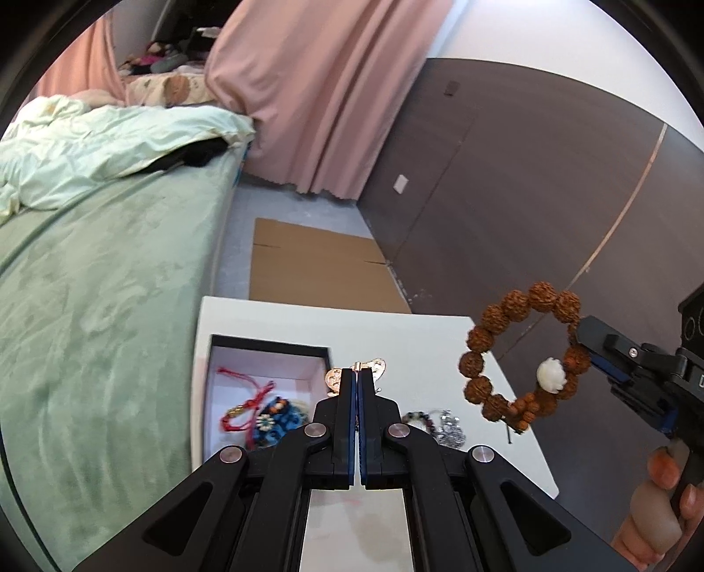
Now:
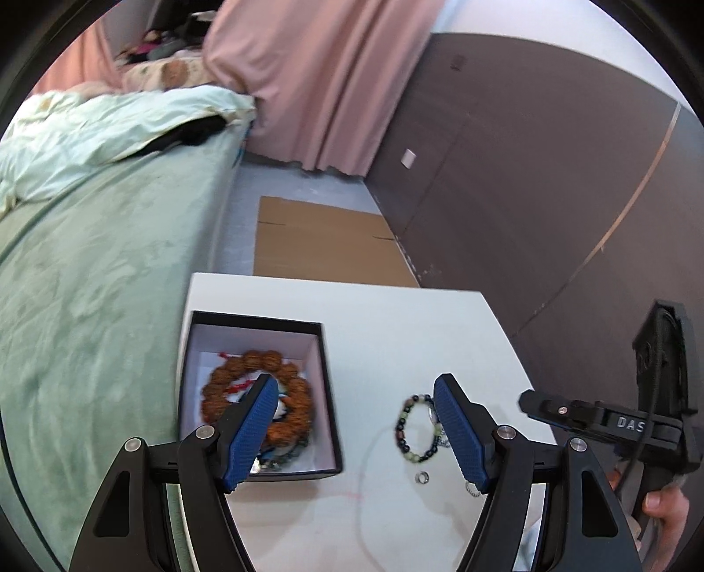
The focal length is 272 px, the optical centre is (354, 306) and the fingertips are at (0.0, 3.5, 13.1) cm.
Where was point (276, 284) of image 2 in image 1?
[283, 309]
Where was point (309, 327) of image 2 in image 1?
[316, 351]
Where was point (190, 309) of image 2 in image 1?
[204, 331]
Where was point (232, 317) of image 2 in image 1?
[248, 340]
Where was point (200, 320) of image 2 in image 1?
[218, 343]
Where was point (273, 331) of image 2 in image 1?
[283, 355]
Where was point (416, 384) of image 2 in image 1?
[411, 403]
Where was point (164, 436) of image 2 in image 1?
[178, 449]
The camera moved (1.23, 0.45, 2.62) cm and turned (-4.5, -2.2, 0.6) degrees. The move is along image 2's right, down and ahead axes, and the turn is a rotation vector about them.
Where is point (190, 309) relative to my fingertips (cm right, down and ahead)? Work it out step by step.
In image 1: (204, 331)
Lens distortion: too large to triangulate
Depth ≈ 23.6 cm
Right of the camera ≈ -16.3 cm
Down from the camera ≈ 0.3 cm
Offset = (right, down, depth) - fingertips = (-16.3, 0.3, 23.6) - (0.0, 3.5, 13.1) = (-16.3, -3.2, 10.5) cm
If I closed now, would that point be between the fingertips? no
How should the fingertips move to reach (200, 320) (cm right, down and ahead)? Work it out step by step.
In image 1: (218, 343)
Lens distortion: too large to triangulate
Depth ≈ 17.8 cm
Right of the camera ≈ -11.4 cm
Down from the camera ≈ 1.1 cm
Offset = (right, down, depth) - fingertips = (-11.4, 1.1, 17.8) - (0.0, 3.5, 13.1) = (-11.4, -2.4, 4.7) cm
If I closed now, would that point be between the fingertips? no
